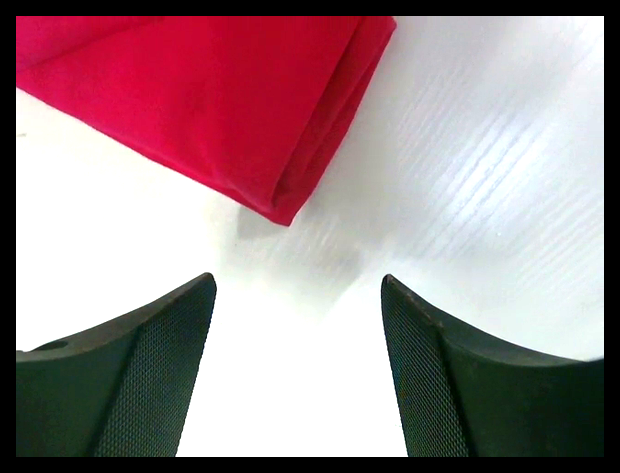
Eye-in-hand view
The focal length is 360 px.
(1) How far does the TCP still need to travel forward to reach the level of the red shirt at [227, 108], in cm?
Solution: 3.6 centimetres more.
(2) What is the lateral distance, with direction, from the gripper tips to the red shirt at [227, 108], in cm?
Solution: Maybe 2.4 centimetres to the left.
